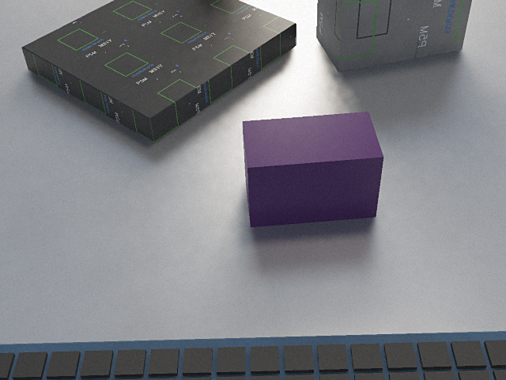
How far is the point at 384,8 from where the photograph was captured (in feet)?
1.904

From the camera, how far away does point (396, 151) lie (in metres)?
0.533

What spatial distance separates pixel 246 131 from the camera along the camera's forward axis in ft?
1.533

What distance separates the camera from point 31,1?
0.732m

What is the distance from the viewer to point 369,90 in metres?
0.593

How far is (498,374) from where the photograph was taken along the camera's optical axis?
1.215 ft

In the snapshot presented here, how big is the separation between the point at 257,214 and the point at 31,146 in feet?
0.682

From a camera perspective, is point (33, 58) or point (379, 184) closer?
point (379, 184)

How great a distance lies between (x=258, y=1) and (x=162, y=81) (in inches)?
7.85

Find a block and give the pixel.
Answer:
(311, 169)

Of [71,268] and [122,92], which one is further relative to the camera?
[122,92]

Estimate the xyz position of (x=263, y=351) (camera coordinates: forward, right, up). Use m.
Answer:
(0.385, 0.006, -0.092)

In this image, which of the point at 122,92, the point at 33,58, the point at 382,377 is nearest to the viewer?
the point at 382,377

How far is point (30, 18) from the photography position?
2.312ft

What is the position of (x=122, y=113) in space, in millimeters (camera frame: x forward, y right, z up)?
(558, -107, 63)

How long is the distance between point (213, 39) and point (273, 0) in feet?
0.433

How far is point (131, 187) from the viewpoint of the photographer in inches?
20.21

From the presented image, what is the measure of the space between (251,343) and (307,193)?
0.380 ft
